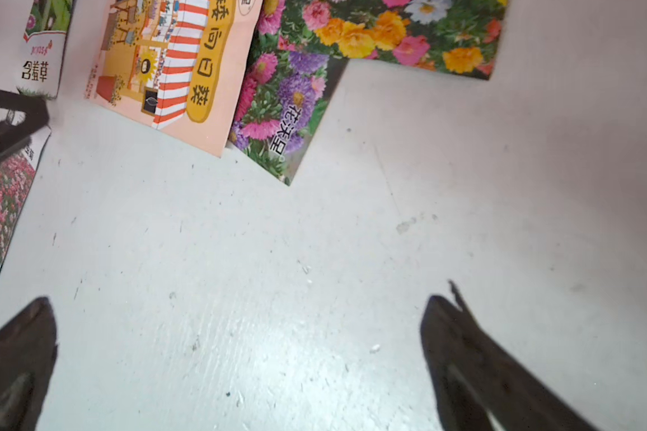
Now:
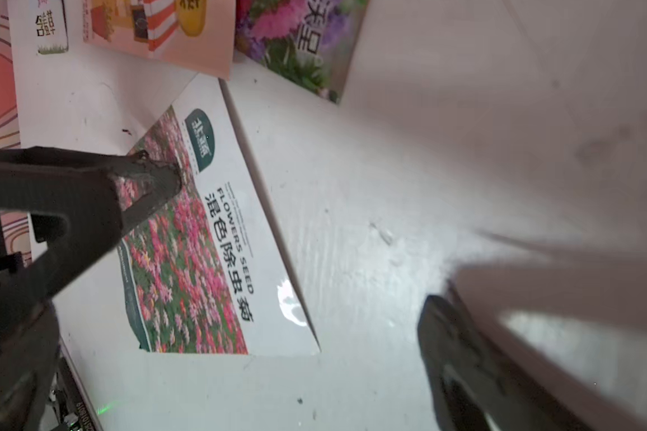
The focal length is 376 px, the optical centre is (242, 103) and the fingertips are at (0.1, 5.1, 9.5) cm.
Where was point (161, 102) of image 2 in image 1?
[154, 161]
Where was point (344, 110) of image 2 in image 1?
[292, 190]
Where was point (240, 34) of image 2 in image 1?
[233, 130]
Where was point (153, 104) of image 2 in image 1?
[145, 161]
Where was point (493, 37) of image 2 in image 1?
[369, 167]
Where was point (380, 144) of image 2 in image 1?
[309, 213]
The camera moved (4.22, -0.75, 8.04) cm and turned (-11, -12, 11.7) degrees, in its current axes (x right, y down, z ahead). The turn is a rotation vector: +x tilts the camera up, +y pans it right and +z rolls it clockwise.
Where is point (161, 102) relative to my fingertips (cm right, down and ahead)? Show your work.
Match in image 1: (154, 161)
Lens distortion: small
With the camera's turn undone = (154, 161) rotated by (11, 12, -11.7) degrees = (240, 96)
Parallax in x = 240 - 161 = 79 px
Pixels from centre = 240 - 242 = -2 px
Depth = (focal length * move right - pixels from centre * move ahead) / parallax = (376 * 4.22 - (-2) * 8.04) / 79 = (1586.72 - (-16.08)) / 79 = 1602.8 / 79 = 20.3 cm
Right of the camera = (x - centre x) * depth / focal length = (161 - 242) * 20.3 / 376 = -4.4 cm
Down from the camera = (y - centre y) * depth / focal length = (102 - 103) * 20.3 / 376 = -0.1 cm
Offset = (right, down, depth) - fingertips = (-4.4, -0.1, 20.3) - (0.1, 5.1, 9.5) = (-4.5, -5.2, 10.8) cm
Between the fingers? no
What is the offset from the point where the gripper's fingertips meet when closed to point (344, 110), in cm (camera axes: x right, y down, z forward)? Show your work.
Match in image 1: (292, 190)
Lens distortion: small
With the camera's turn undone = (292, 190) rotated by (11, 12, -11.7) degrees = (383, 99)
Parallax in x = 383 - 344 = 39 px
Pixels from centre = 383 - 242 = 141 px
Depth = (focal length * move right - pixels from centre * move ahead) / parallax = (376 * 4.22 - 141 * 8.04) / 39 = (1586.72 - 1133.64) / 39 = 453.08 / 39 = 11.6 cm
Right of the camera = (x - centre x) * depth / focal length = (344 - 242) * 11.6 / 376 = 3.1 cm
Down from the camera = (y - centre y) * depth / focal length = (110 - 103) * 11.6 / 376 = 0.2 cm
Offset = (right, down, depth) - fingertips = (3.1, 0.2, 11.6) - (0.1, 5.1, 9.5) = (3.0, -4.9, 2.1) cm
Between the fingers? no
